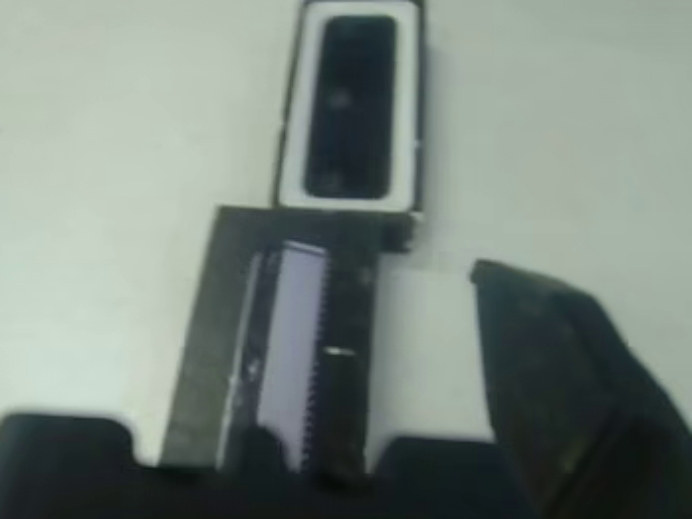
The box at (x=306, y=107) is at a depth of 223 millimetres.
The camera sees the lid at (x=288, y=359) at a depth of 164 millimetres.
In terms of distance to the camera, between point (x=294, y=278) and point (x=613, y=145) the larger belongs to point (x=613, y=145).
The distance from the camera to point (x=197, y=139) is 242 millimetres.
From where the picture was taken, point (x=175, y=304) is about 201 millimetres away.
